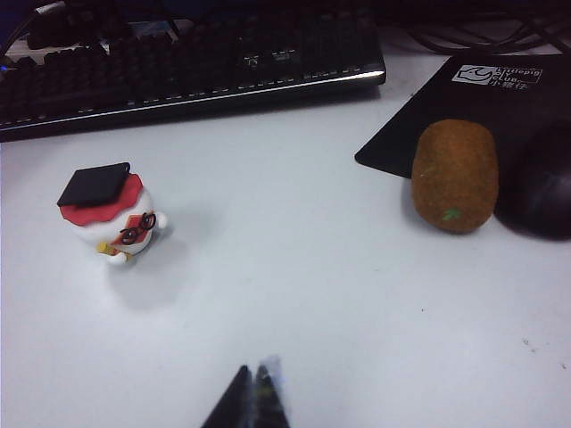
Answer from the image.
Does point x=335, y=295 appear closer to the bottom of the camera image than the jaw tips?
no

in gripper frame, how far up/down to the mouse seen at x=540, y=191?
down 3.7 centimetres

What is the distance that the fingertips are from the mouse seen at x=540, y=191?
around 22.7 centimetres

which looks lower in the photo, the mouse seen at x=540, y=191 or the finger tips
the finger tips

